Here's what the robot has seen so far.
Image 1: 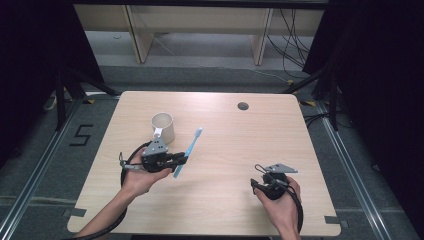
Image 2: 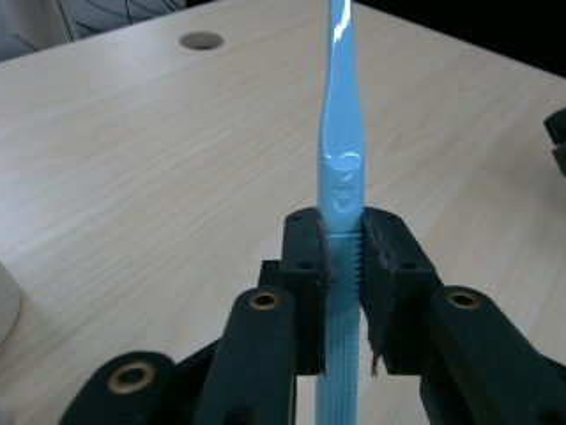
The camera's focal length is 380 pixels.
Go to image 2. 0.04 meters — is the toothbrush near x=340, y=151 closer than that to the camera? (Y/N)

N.

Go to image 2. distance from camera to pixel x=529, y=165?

About 0.322 meters.

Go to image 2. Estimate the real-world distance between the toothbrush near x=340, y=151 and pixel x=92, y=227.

About 0.211 meters.

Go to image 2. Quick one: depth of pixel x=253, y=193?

About 0.280 meters.

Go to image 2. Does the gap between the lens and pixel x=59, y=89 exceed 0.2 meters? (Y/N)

Y.

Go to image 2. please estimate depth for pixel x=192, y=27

About 0.455 meters.

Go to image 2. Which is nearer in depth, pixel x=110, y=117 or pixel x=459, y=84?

Pixel x=110, y=117.

